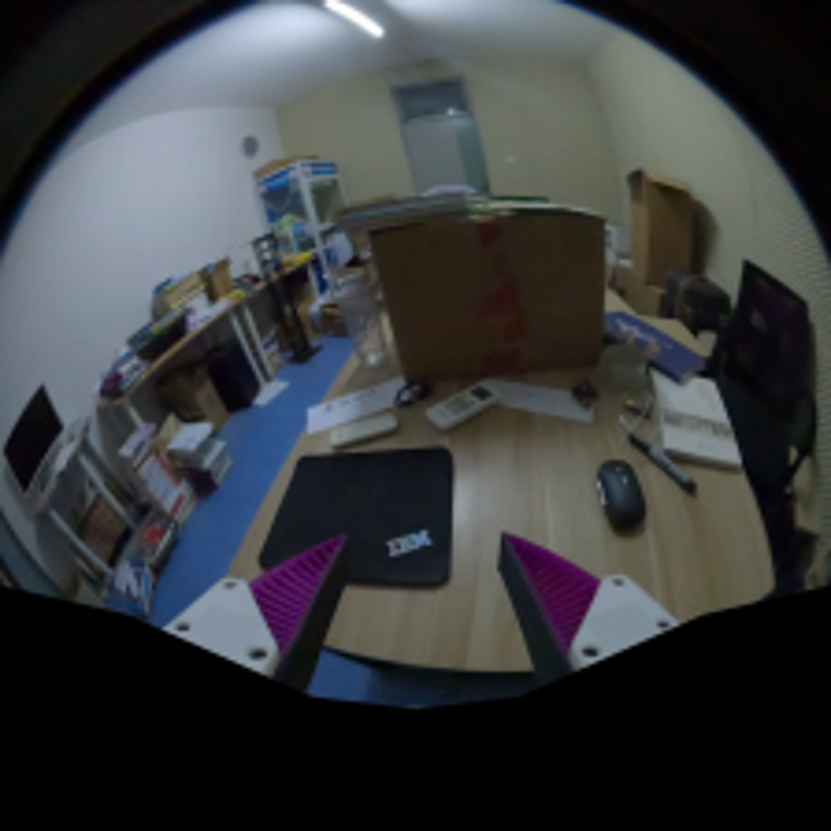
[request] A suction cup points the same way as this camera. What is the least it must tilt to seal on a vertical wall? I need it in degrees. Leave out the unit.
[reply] 38
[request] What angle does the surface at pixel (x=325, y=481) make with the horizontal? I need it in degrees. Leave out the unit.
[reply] 3
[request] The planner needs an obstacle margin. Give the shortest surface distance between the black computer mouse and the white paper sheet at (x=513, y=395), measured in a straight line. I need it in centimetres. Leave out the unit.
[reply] 12.0
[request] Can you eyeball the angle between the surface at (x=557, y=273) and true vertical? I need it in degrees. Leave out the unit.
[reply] 1
